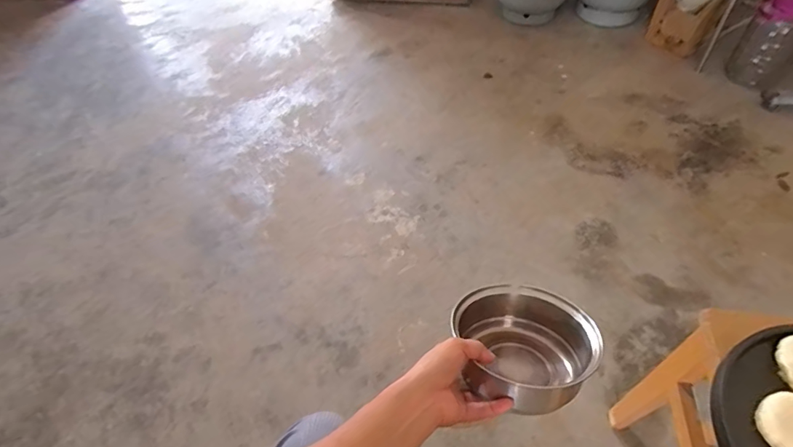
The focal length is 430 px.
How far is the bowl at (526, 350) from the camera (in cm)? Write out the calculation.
Edge pixels: (453, 336), (602, 336)
Physical size ≈ 17.7 cm
Size in the image = 602 - 453 = 149 px
Depth = focal length × physical size / size in the image = 430 × 17.7 / 149 = 51.1 cm
